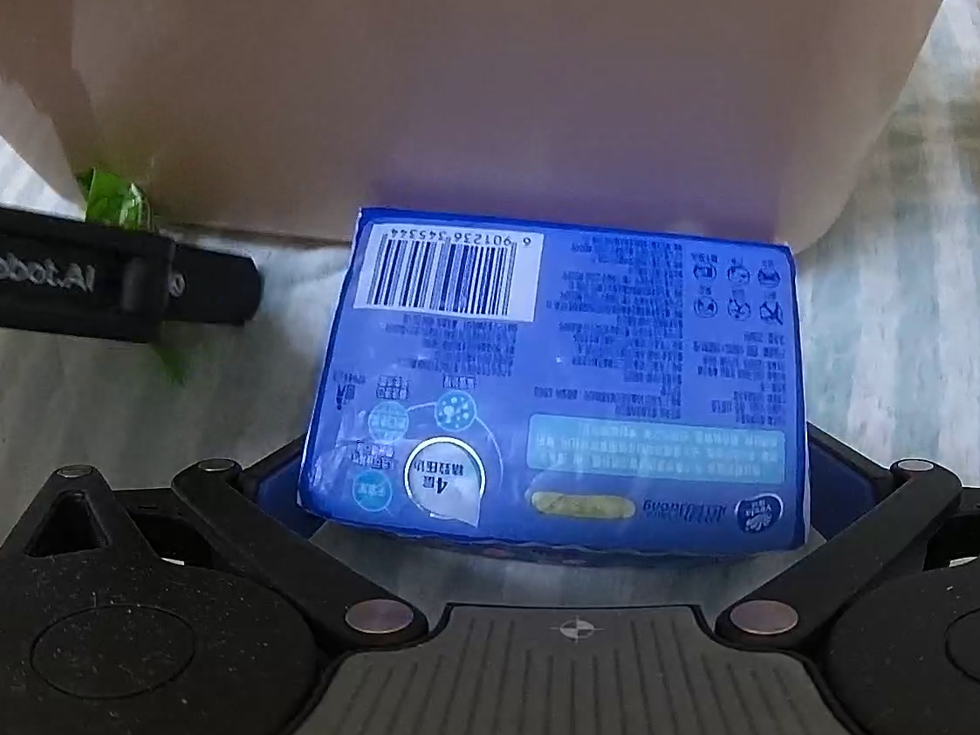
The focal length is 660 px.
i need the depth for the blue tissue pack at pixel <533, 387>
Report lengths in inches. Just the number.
4.2
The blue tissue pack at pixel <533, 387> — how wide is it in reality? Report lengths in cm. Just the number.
6.0
